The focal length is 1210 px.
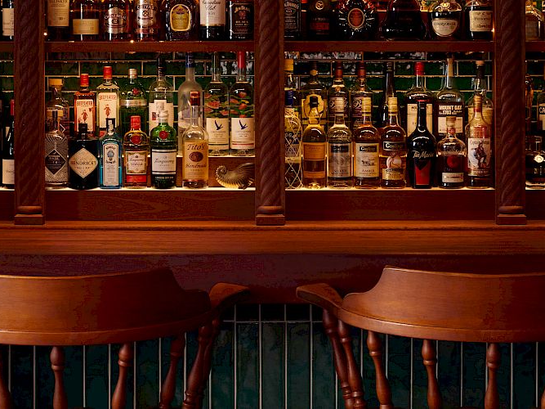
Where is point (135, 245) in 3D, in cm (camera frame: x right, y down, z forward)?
(-27, 8, 237)

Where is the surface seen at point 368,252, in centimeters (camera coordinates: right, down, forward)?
(18, 9, 224)

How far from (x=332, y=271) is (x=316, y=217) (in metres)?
1.31

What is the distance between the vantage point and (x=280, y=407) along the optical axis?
2.66 meters

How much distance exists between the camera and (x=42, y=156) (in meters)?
3.42

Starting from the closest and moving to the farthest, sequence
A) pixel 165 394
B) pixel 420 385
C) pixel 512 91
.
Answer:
pixel 165 394 → pixel 420 385 → pixel 512 91

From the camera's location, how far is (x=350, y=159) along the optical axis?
11.7 feet

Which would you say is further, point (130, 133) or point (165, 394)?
point (130, 133)

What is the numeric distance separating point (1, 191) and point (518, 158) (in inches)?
59.3

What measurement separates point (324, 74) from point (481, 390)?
1.33m

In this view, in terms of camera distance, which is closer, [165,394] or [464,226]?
[165,394]

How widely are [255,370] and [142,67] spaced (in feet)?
4.53

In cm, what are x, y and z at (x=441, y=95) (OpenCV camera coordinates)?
(51, -33, 364)

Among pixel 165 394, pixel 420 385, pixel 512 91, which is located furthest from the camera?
pixel 512 91

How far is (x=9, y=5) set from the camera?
11.6 feet

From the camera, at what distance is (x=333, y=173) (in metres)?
3.56

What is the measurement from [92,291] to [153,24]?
5.60ft

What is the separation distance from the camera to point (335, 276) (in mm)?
2225

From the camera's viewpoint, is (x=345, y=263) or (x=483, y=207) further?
(x=483, y=207)

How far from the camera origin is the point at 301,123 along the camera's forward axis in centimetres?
363

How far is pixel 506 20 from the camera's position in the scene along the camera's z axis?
11.1ft

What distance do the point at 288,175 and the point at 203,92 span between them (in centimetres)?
37

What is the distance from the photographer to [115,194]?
3527 mm
